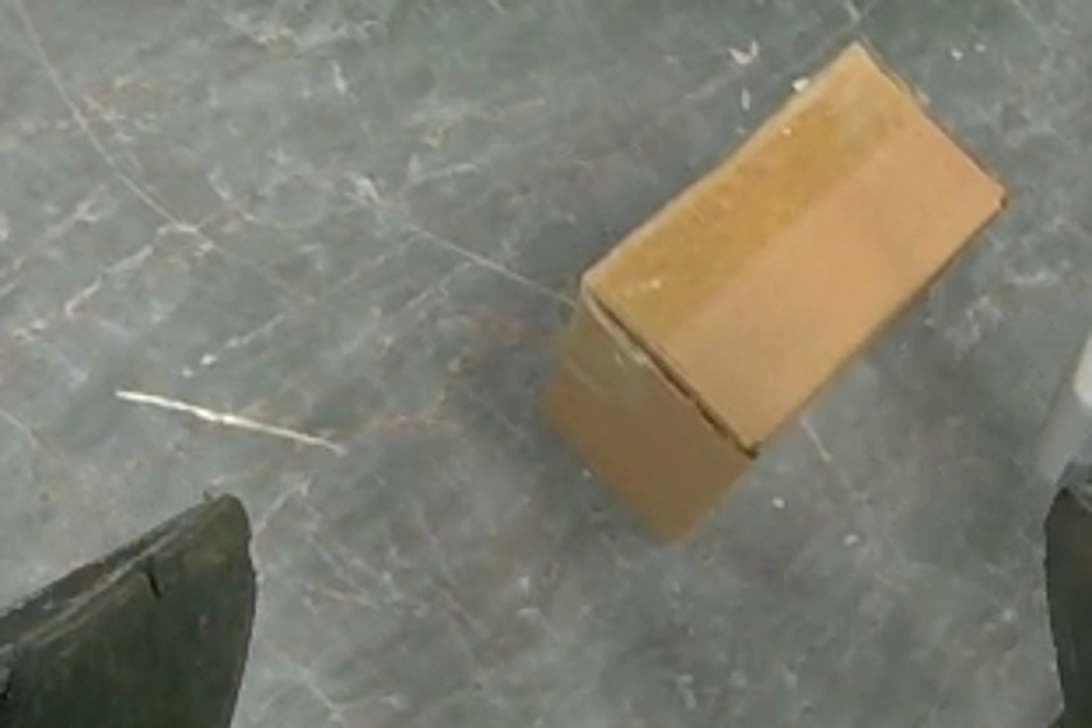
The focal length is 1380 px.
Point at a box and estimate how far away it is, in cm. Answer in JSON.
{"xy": [733, 302], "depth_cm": 34.9}
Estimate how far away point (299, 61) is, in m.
0.46
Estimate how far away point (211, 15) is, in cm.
46.2
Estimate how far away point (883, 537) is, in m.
0.45
